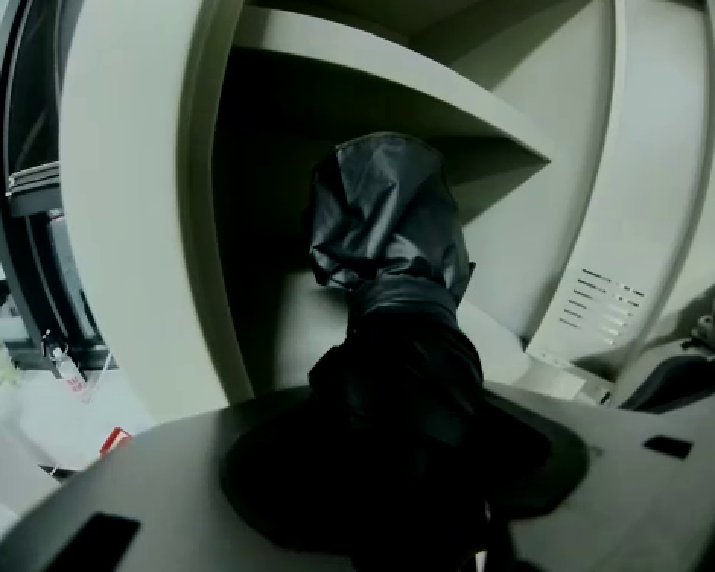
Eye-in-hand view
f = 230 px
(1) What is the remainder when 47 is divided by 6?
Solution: The remainder is 5.
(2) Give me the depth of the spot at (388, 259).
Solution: I'd say 11.5 cm.
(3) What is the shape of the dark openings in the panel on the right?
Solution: The openings are narrow, elongated slits.
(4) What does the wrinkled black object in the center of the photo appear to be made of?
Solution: It appears to be made of a flexible, slightly shiny fabric or similar sheet material.
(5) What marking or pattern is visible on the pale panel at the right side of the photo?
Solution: Rows of narrow slots
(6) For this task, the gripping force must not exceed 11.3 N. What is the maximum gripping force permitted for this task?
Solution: The maximum permitted gripping force is 11.3 N.
